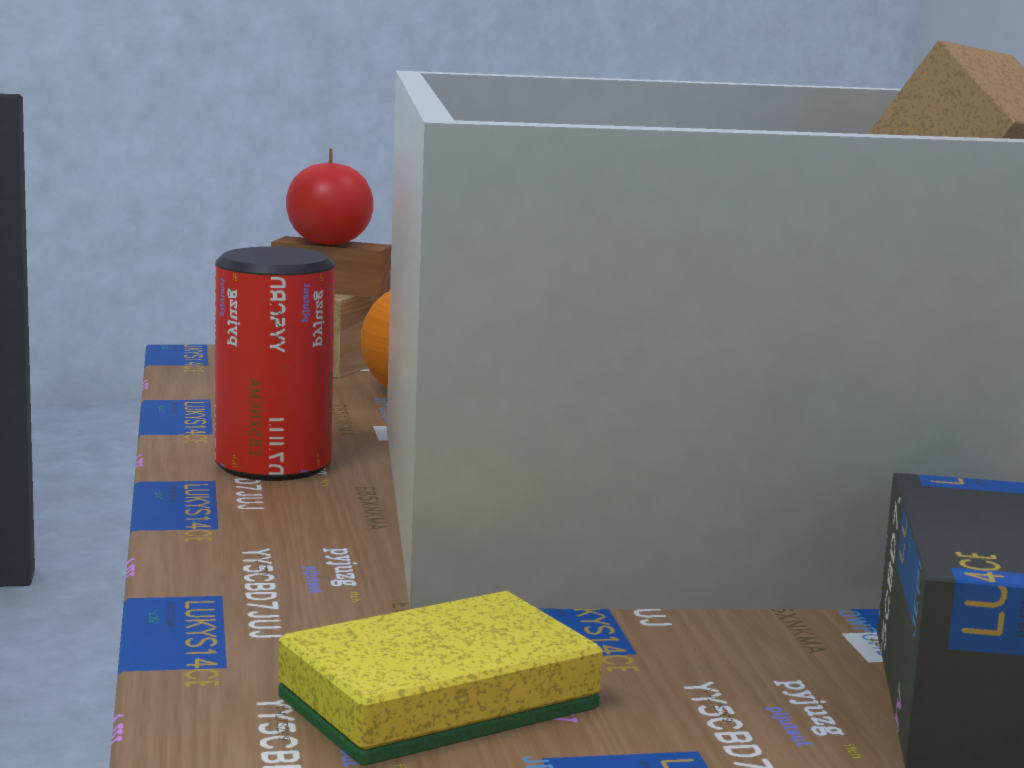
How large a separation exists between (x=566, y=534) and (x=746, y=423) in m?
0.096

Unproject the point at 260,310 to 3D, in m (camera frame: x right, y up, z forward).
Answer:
(-0.136, 0.040, 0.937)

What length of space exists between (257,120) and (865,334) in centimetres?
300.6

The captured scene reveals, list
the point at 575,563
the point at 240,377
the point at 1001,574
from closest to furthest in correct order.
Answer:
1. the point at 1001,574
2. the point at 575,563
3. the point at 240,377

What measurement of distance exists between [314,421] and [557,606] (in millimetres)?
228

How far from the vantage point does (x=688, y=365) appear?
2.540 ft

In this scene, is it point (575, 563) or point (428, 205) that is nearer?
point (428, 205)

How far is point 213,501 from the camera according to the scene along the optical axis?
925mm

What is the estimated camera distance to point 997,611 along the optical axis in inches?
24.93

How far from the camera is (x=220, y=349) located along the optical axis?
0.956m

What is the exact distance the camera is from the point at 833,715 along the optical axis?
69.7 cm

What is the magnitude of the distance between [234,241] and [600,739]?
10.228 ft

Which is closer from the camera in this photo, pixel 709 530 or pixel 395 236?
pixel 709 530

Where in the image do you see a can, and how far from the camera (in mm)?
[274,362], 944 mm

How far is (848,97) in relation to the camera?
1.043m

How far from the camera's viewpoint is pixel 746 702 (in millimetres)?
705

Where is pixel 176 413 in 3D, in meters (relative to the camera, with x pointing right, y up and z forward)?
(-0.211, -0.019, 1.091)

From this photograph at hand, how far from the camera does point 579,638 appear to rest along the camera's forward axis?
0.694 meters
